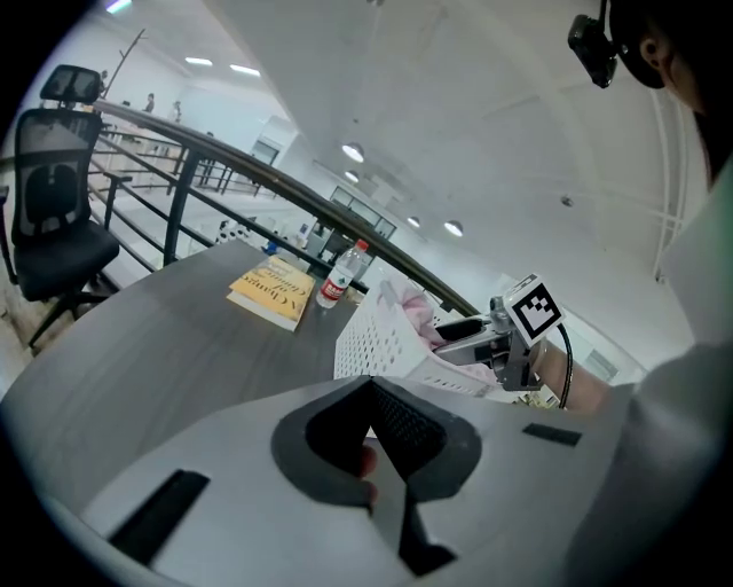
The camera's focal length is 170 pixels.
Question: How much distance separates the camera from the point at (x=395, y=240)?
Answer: around 6508 mm

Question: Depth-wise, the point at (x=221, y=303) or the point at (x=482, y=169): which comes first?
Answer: the point at (x=221, y=303)

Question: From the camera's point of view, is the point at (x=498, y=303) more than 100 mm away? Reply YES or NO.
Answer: YES

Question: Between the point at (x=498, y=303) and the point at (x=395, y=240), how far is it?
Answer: around 6656 mm

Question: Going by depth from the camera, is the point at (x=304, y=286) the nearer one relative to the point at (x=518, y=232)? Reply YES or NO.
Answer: YES

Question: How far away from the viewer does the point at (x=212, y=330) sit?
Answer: around 233 mm

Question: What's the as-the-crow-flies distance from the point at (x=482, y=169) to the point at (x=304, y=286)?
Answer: around 4159 mm

